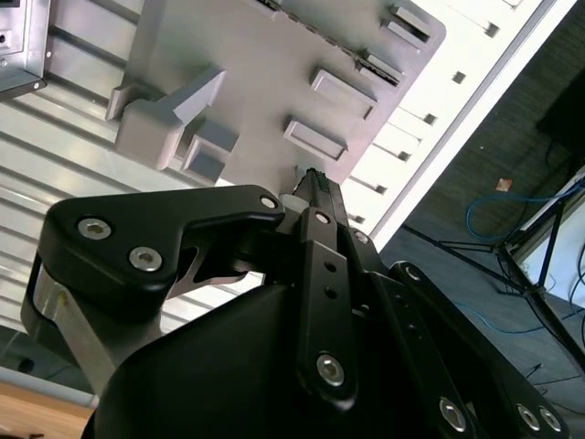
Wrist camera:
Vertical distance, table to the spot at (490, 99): 0.0 cm
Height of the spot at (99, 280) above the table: 27.1 cm
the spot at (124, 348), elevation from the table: 27.9 cm
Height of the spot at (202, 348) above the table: 28.1 cm
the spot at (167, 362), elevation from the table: 28.6 cm
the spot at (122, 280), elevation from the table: 27.2 cm
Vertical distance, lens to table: 32.3 cm
